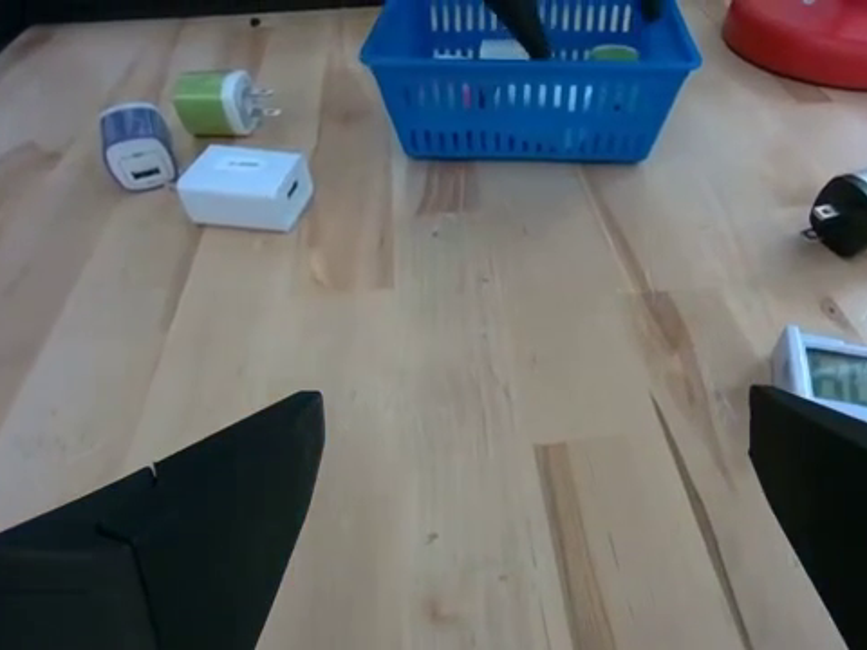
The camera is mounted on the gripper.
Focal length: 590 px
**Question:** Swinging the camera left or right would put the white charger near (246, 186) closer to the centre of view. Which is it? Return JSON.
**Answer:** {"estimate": "left"}

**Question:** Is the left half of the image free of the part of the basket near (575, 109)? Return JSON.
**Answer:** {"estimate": "yes"}

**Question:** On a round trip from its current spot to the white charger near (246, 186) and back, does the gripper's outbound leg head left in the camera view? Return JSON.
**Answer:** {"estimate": "yes"}

